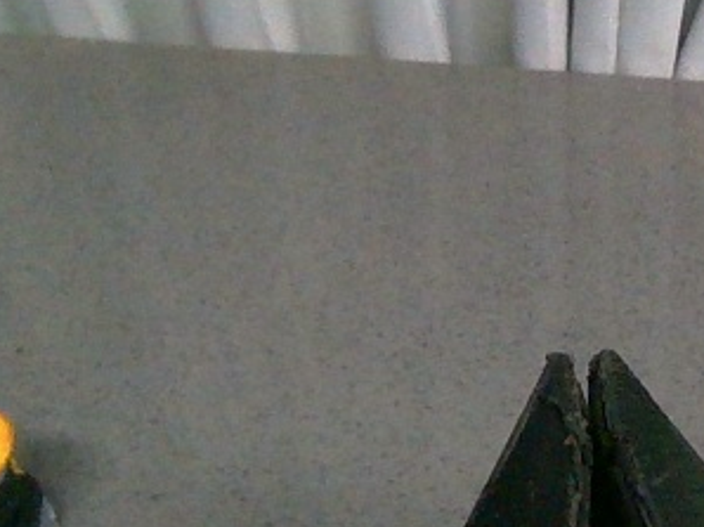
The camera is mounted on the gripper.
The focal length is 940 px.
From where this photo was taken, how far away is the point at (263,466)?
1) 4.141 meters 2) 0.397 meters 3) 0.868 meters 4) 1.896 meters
2
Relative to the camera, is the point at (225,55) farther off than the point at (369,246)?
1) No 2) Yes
2
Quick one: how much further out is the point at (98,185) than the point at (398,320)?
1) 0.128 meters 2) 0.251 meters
1
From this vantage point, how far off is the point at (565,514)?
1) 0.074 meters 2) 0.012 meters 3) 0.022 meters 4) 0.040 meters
1
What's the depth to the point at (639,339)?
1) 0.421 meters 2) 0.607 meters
1
